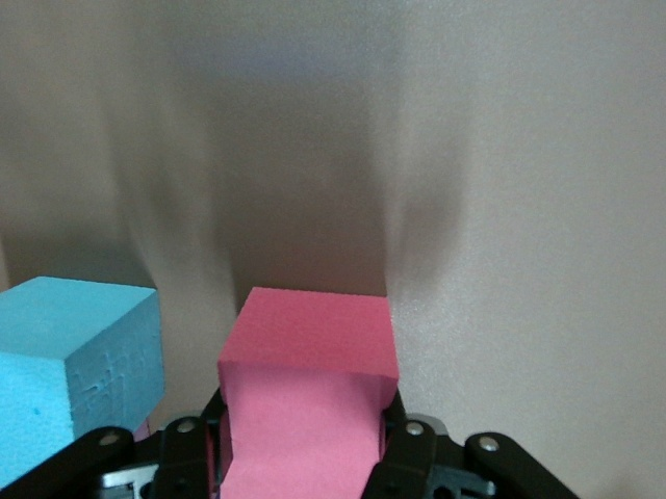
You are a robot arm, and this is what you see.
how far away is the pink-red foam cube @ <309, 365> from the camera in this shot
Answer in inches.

approximately 4.9 in

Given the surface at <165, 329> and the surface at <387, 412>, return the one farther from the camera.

the surface at <165, 329>

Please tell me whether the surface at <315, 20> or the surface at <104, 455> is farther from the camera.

the surface at <315, 20>

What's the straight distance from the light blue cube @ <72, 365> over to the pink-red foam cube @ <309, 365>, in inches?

approximately 3.2 in

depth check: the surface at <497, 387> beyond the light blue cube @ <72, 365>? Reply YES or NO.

YES

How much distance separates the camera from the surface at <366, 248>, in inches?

approximately 6.8 in

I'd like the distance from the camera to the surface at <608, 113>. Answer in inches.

approximately 5.9 in

